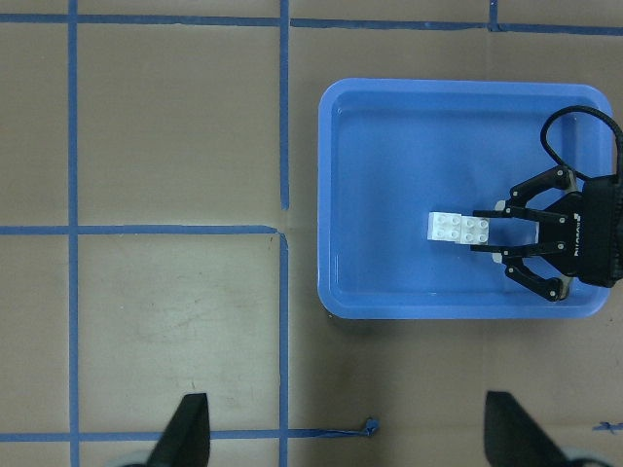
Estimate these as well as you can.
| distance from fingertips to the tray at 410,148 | 41.6 cm. |
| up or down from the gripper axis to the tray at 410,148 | Up. |
